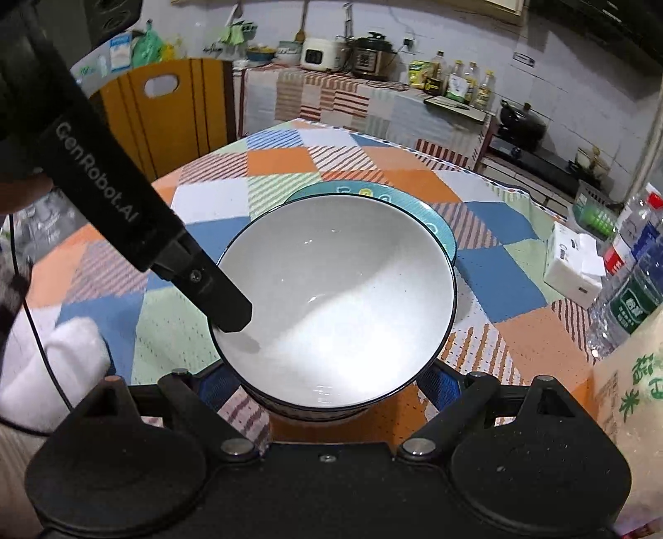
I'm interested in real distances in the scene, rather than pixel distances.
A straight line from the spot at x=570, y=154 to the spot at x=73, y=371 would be 2024 millimeters long.
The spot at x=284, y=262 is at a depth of 168 millimeters.
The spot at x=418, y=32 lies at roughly 1216 millimeters from the camera.
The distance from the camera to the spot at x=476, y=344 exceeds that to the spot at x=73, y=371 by 98 millimeters.
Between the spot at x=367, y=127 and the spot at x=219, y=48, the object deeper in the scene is the spot at x=219, y=48.
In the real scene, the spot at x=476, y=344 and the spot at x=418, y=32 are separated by 1771 millimeters, point to point.
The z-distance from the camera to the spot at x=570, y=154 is 1192 millimeters.
